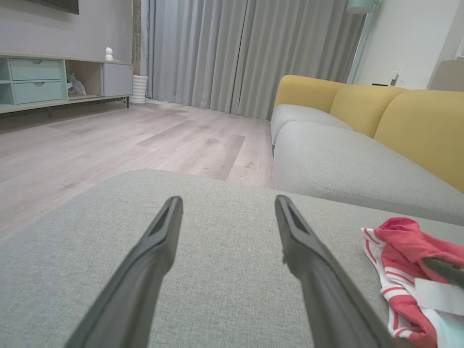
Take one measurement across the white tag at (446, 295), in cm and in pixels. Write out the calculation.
Actual span: about 2.5 cm
Edge pixels: (443, 311), (449, 284)
Span in the image = sqrt((449 - 443)^2 + (311 - 284)^2) = 28 px
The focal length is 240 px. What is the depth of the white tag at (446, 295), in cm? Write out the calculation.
Depth = focal length * actual span / span in the image = 240 * 2.5 / 28 = 21.4 cm
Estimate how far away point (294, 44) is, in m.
3.21
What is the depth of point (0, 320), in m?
0.18
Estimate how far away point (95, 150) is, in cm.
148.1
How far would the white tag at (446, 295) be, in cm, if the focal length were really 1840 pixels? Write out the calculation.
Depth = focal length * actual span / span in the image = 1840 * 2.5 / 28 = 164.3 cm
